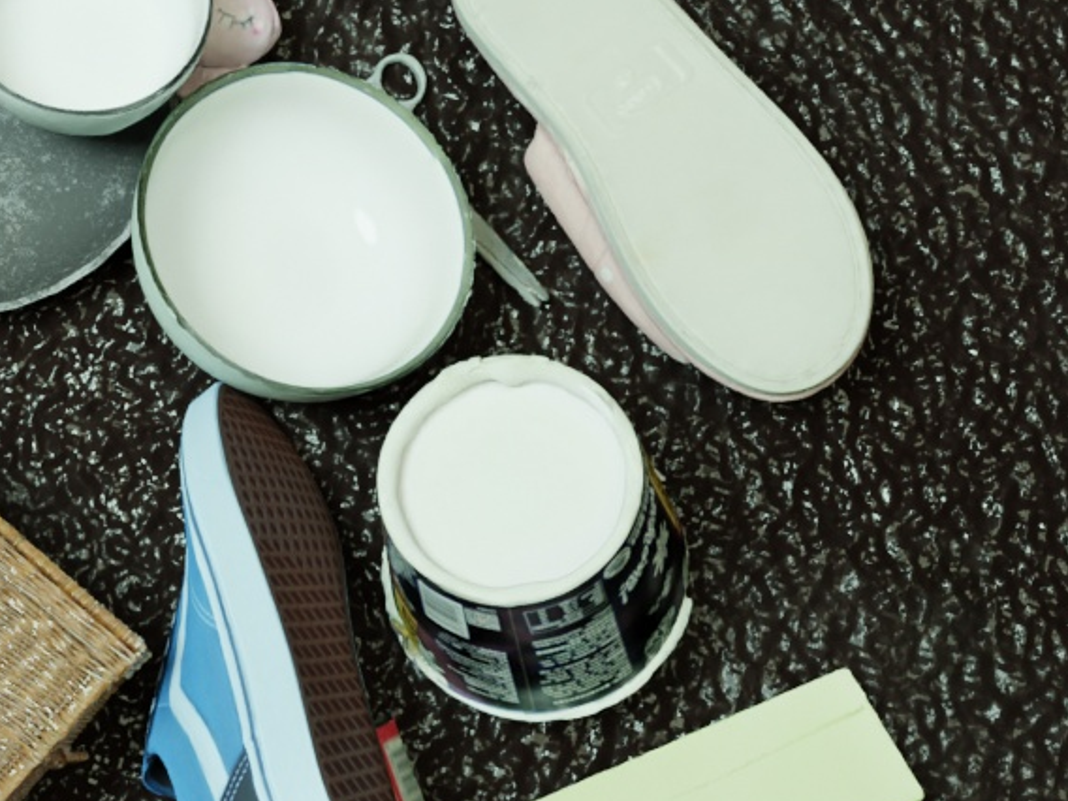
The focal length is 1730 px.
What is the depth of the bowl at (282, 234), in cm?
76.8
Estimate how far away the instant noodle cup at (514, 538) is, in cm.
71.2
